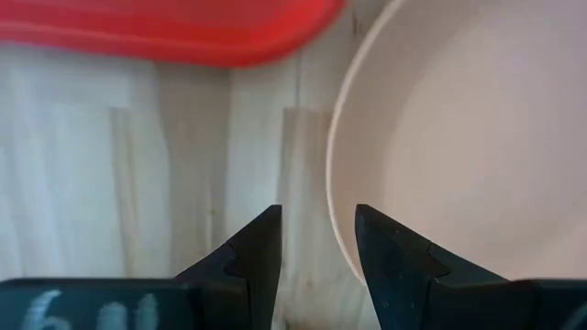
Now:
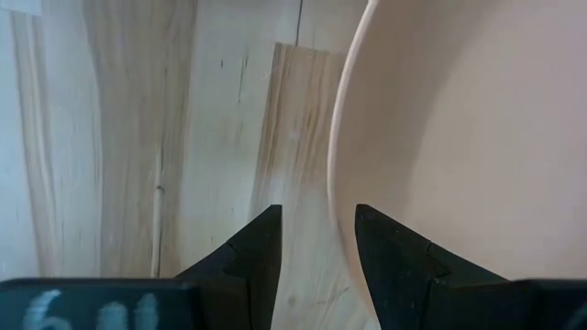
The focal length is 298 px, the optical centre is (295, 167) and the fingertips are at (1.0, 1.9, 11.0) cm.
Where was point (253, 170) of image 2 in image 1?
[275, 192]
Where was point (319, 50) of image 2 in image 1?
[312, 111]
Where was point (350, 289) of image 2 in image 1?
[352, 270]
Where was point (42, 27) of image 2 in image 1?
[130, 118]
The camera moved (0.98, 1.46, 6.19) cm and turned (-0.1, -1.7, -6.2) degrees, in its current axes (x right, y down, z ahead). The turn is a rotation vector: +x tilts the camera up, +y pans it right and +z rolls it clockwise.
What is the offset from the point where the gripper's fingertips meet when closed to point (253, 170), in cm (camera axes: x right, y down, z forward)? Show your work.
Match in image 1: (275, 192)
Lens distortion: small
With the camera's turn undone = (275, 192) rotated by (0.1, 1.7, 6.2) degrees = (281, 190)
Shift in x = 281 - 253 = 28 px
Pixels from centre = 281 - 295 = -14 px
Depth = (focal length · move right - pixels from centre · move ahead) / shift = (298 · 0.98 - (-14) · 6.19) / 28 = (292.04 - (-86.66)) / 28 = 378.7 / 28 = 13.5 cm
Right of the camera = (x - centre x) · depth / focal length = (253 - 295) · 13.5 / 298 = -1.9 cm
Down from the camera = (y - centre y) · depth / focal length = (170 - 167) · 13.5 / 298 = 0.1 cm
From the fingertips = (right, down, depth) - fingertips = (-1.9, 0.1, 13.5) - (1.0, 1.9, 11.0) = (-2.9, -1.8, 2.5) cm
Is that point where the fingertips would close? no
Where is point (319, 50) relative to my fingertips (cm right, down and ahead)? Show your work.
Match in image 1: (312, 111)
Lens distortion: small
With the camera's turn undone = (312, 111) rotated by (0.1, 1.7, 6.2) degrees = (327, 113)
Shift in y = 113 - 50 = 63 px
Pixels from centre = 113 - 167 = -54 px
Depth = (focal length · move down - pixels from centre · move ahead) / shift = (298 · 1.46 - (-54) · 6.19) / 63 = (435.08 - (-334.26)) / 63 = 769.34 / 63 = 12.2 cm
Right of the camera = (x - centre x) · depth / focal length = (319 - 295) · 12.2 / 298 = 1.0 cm
Down from the camera = (y - centre y) · depth / focal length = (50 - 167) · 12.2 / 298 = -4.8 cm
From the fingertips = (right, down, depth) - fingertips = (1.0, -4.8, 12.2) - (1.0, 1.9, 11.0) = (0.0, -6.7, 1.2) cm
Is that point where the fingertips would close? no
